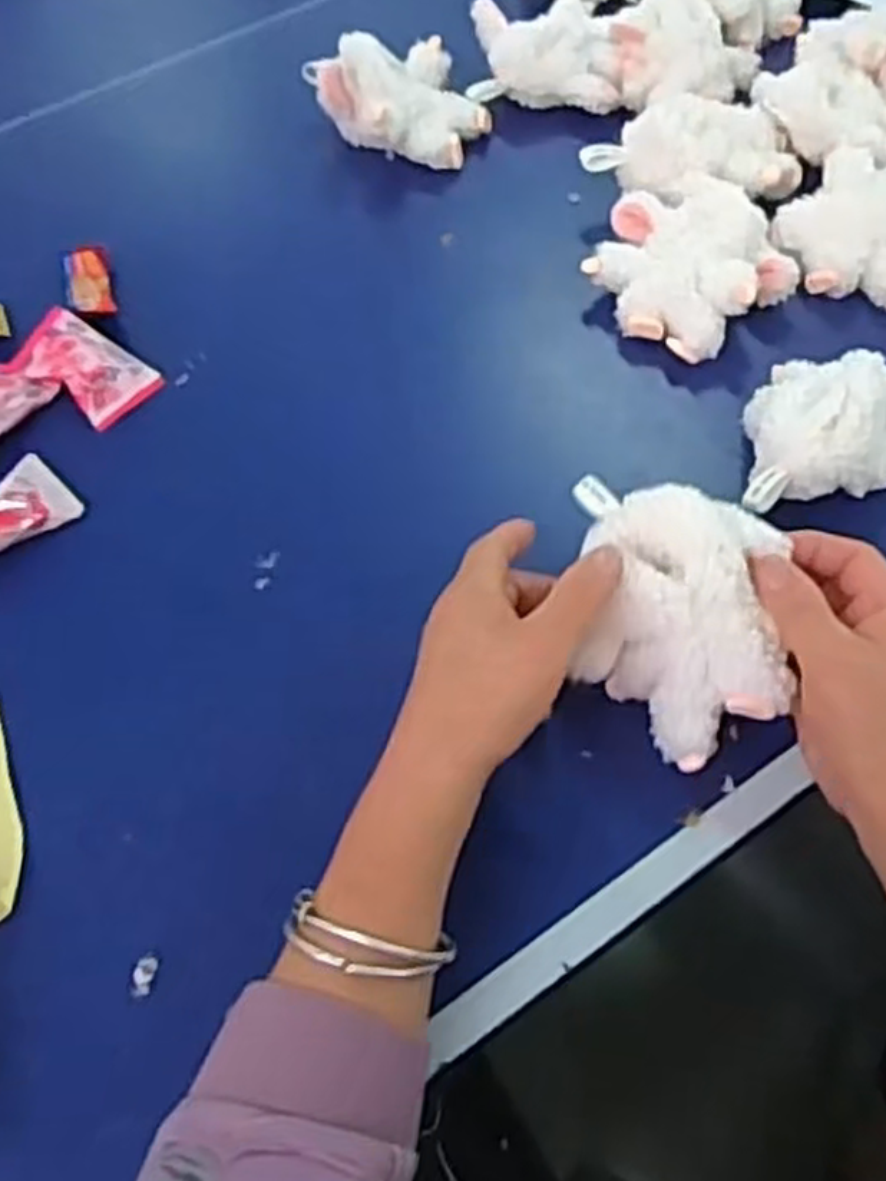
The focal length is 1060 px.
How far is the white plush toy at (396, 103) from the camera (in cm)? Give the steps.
Endpoints: (317, 104), (487, 105)
Actual span ≈ 12.4 cm
Apparent span = √((487 - 317)² + (105 - 104)²) = 170 px
Depth = focal length · actual span / apparent span = 1060 · 12.4 / 170 = 77.3 cm
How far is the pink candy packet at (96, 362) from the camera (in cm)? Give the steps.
Endpoints: (34, 329), (137, 408)
Actual span ≈ 8.2 cm
Apparent span = √((137 - 34)² + (408 - 329)²) = 130 px
Depth = focal length · actual span / apparent span = 1060 · 8.2 / 130 = 66.9 cm
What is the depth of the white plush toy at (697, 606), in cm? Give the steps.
Endpoints: (682, 484), (682, 773)
Actual span ≈ 13.5 cm
Apparent span = 773 - 484 = 289 px
Depth = focal length · actual span / apparent span = 1060 · 13.5 / 289 = 49.5 cm
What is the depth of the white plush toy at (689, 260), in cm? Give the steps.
Endpoints: (620, 198), (717, 356)
Actual span ≈ 11.9 cm
Apparent span = √((717 - 620)² + (356 - 198)²) = 185 px
Depth = focal length · actual span / apparent span = 1060 · 11.9 / 185 = 68.2 cm
